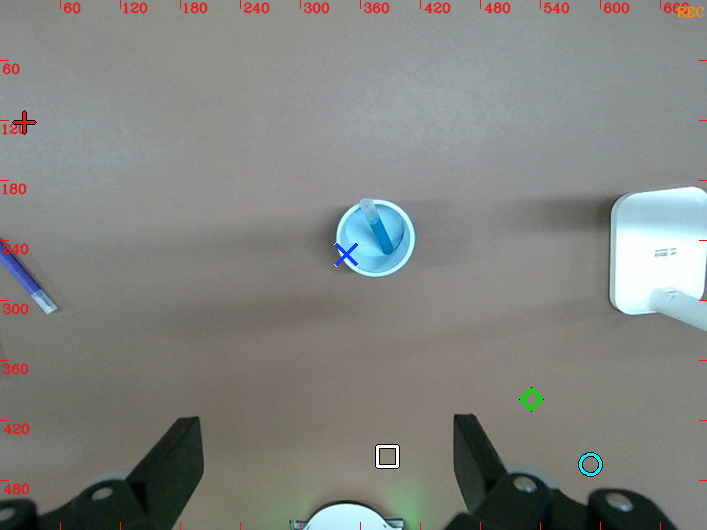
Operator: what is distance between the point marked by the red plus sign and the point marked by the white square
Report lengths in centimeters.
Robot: The point marked by the red plus sign and the point marked by the white square sit about 70.4 centimetres from each other.
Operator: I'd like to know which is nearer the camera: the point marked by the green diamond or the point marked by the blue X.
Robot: Checking the point marked by the green diamond against the point marked by the blue X, the one with less depth is the point marked by the blue X.
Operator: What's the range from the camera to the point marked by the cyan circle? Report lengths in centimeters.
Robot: The camera depth at the point marked by the cyan circle is 66.5 centimetres.
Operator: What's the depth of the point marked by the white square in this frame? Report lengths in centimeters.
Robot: The camera depth at the point marked by the white square is 67.1 centimetres.
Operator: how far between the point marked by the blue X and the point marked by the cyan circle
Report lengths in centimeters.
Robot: The straight-line distance between the point marked by the blue X and the point marked by the cyan circle is 52.0 centimetres.
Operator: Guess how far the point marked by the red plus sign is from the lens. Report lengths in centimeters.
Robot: The point marked by the red plus sign lies at roughly 56.5 centimetres from the camera.
